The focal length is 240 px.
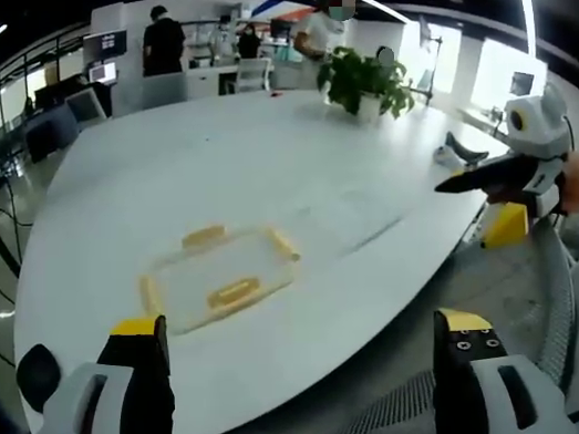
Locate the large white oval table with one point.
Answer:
[274,173]

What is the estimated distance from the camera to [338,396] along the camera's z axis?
0.177 m

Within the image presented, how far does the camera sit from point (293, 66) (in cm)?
254.4

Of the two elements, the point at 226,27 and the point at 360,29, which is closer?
the point at 226,27

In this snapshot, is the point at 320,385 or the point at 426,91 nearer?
the point at 320,385

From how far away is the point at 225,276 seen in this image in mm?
275

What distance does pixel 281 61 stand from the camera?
2474 millimetres

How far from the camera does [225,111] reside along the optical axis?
834 millimetres

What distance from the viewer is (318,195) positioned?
1.384ft

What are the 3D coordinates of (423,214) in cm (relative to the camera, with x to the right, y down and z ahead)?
(25.6, -0.3, 39.9)

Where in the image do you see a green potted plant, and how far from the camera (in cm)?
[365, 83], 67.9 cm

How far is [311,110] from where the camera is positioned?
907 millimetres

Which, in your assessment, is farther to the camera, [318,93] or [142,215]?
[318,93]

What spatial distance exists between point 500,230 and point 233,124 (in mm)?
739

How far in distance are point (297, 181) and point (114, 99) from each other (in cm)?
111.1

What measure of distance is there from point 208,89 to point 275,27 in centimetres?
180.4

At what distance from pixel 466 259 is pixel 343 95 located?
707mm

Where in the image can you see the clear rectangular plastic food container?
(220,279)

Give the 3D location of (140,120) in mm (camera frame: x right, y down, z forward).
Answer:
(-627, -390, 771)

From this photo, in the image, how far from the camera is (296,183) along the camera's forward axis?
0.448m
